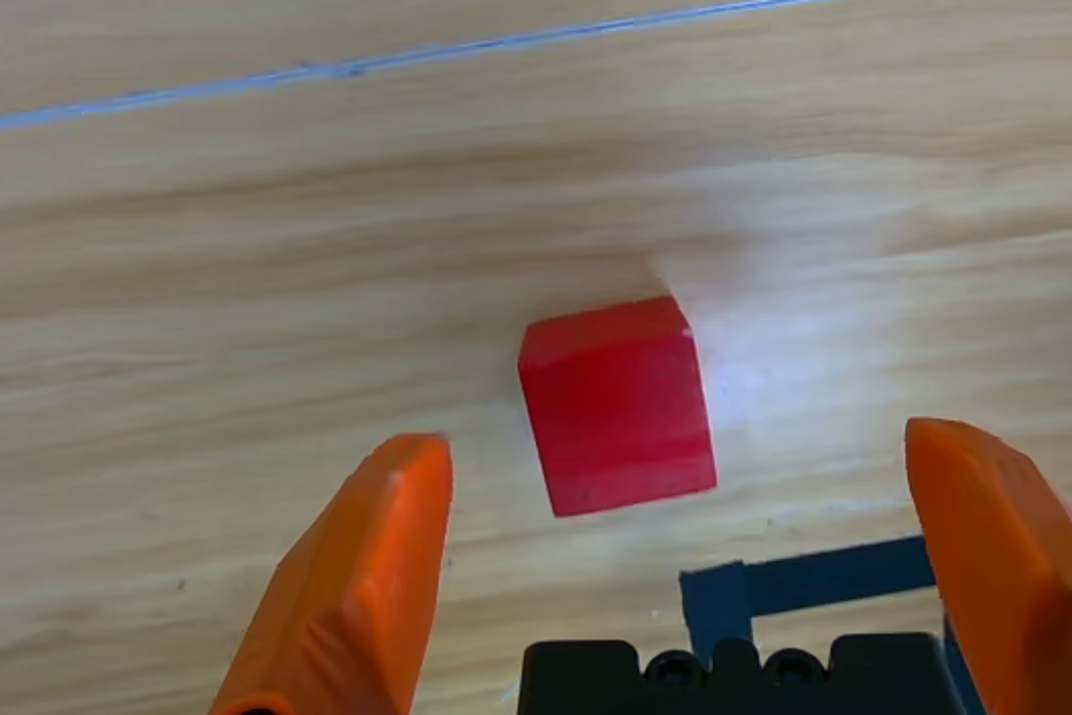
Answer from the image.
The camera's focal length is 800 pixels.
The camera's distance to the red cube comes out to 18.3 cm.
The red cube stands 4.0 cm high.
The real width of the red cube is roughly 4.0 cm.
